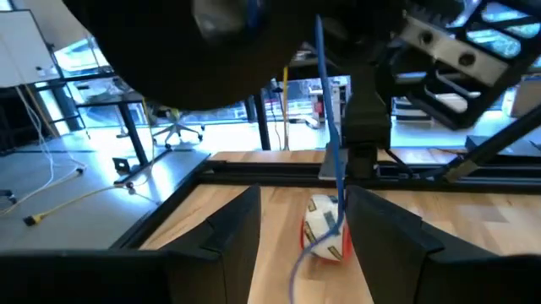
At what distance from the camera does the spot at (185, 129) appear?
(1) 20.9ft
(2) 10.8ft
-> 2
How much is the distance from the spot at (426, 105) to the spot at (96, 143)?
(1) 8.1ft
(2) 13.8ft
(3) 4.8ft
-> 2
Distance of the spot at (96, 143) from the lens?
(1) 18.5ft
(2) 7.5ft
(3) 28.9ft
(4) 11.8ft
-> 4
How far back from the lens is the spot at (426, 105)?
(1) 0.5ft
(2) 0.3ft
(3) 0.2ft
(4) 0.1ft
-> 1
I need to know which of the spot at (461, 25) and the spot at (30, 64) is farther from the camera.
(1) the spot at (461, 25)
(2) the spot at (30, 64)
-> 2
camera to the spot at (324, 37) distance pls
(1) 0.2ft
(2) 0.9ft
(3) 0.5ft
-> 3
Quick one: depth of the spot at (62, 19)?
(1) 6.1ft
(2) 10.3ft
-> 2
Estimate how far the spot at (62, 19) lies from the spot at (30, 64) in the physical scene.
(1) 1.0ft
(2) 2.3ft
-> 2
